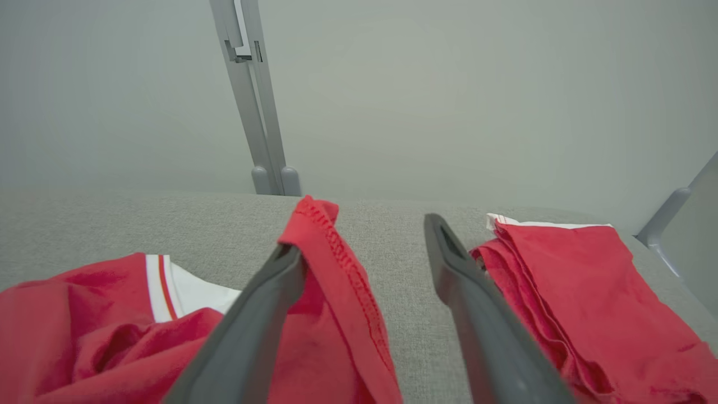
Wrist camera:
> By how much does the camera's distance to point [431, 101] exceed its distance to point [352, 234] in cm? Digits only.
23
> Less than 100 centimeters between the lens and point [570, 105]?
Yes.
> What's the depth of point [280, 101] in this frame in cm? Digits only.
55
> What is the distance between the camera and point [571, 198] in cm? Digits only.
65
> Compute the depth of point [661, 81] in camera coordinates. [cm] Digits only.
48
